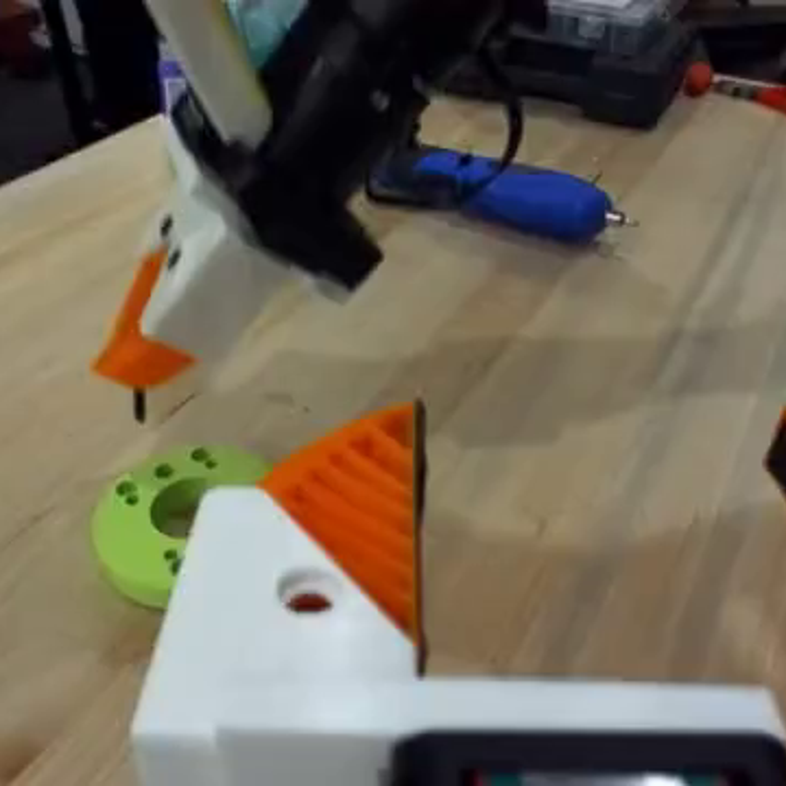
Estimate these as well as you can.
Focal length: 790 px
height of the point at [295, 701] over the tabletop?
Its height is 22.5 centimetres.

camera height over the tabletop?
The camera is at 29.7 centimetres.

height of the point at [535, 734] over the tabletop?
Its height is 23.0 centimetres.

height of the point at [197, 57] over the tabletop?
It's 21.6 centimetres up.

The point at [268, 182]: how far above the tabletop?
It's 17.7 centimetres up.

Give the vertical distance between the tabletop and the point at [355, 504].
Its height is 21.4 centimetres.

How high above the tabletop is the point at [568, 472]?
Its height is 0.0 centimetres.

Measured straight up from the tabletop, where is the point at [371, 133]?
It's 18.6 centimetres up.

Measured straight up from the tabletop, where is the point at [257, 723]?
It's 22.5 centimetres up.

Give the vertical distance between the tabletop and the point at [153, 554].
It's 2.1 centimetres up.

